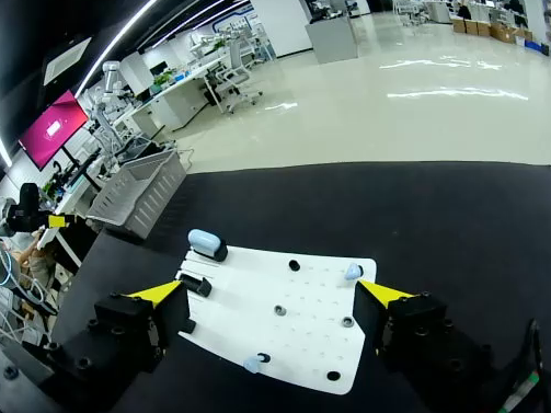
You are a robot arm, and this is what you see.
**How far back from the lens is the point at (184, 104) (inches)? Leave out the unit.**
140.3

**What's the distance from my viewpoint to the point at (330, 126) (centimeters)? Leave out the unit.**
192.7

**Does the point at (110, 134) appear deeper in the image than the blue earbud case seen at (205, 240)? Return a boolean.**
true

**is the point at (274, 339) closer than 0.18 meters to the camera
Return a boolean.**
false

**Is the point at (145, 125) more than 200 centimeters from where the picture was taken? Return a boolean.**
true

